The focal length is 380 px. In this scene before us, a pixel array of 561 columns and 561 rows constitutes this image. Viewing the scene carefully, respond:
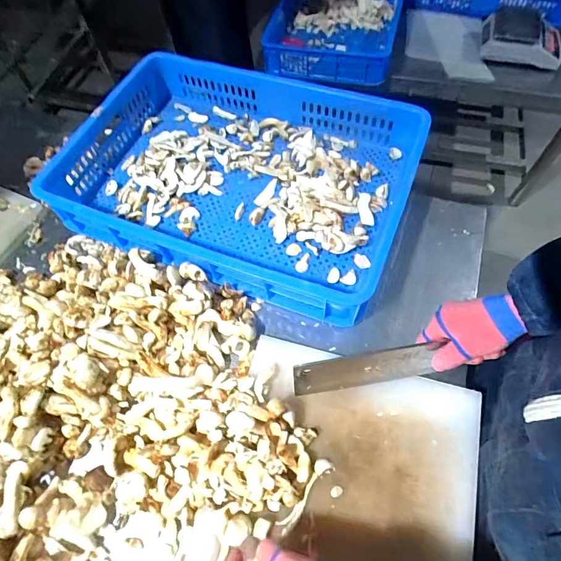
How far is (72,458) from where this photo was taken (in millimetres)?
508

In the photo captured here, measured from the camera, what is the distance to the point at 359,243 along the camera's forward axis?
24.21 inches

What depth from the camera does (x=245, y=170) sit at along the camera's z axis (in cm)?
72.4

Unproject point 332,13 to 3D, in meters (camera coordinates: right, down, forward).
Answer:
(0.213, -1.103, 1.556)

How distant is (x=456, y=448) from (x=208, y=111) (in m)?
0.815

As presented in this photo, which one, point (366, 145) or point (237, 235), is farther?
point (366, 145)

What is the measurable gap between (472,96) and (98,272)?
3.986ft

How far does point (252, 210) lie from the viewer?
2.253 feet

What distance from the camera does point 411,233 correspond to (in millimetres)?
643

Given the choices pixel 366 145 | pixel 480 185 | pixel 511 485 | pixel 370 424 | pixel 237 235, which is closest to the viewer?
pixel 511 485

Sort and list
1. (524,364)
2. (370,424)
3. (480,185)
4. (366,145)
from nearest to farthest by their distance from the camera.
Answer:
1. (524,364)
2. (370,424)
3. (366,145)
4. (480,185)

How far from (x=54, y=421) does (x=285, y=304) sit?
0.369 metres

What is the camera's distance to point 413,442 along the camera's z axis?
48.9cm

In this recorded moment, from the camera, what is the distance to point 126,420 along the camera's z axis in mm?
528

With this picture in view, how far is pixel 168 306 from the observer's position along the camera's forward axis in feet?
1.883

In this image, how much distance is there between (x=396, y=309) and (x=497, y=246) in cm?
131.4

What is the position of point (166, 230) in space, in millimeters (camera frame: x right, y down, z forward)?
(-207, -90, 682)

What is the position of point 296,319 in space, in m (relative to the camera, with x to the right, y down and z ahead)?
(0.026, 0.062, 0.593)

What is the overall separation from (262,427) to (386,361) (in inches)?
7.09

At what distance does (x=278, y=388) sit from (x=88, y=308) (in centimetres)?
31.9

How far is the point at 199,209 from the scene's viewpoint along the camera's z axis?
0.693m

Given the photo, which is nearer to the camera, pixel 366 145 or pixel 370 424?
pixel 370 424

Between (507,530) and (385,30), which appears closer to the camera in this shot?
(507,530)
